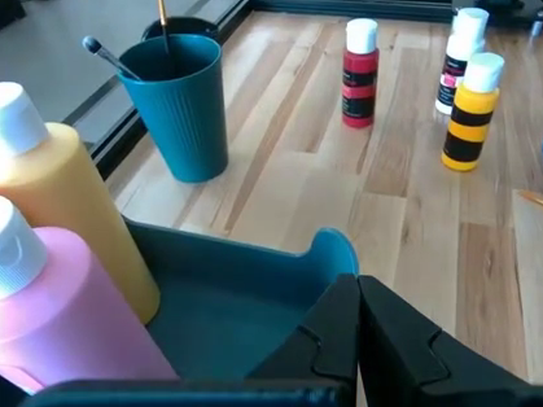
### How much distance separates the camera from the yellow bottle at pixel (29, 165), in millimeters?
181 mm.

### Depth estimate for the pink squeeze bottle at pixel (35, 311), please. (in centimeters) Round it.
14 cm.

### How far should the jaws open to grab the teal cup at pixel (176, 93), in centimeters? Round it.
6 cm.

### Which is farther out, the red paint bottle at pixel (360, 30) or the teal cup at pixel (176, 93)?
The red paint bottle.

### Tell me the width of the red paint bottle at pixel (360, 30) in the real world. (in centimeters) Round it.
3 cm.

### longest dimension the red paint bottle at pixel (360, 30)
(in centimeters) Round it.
10 cm.

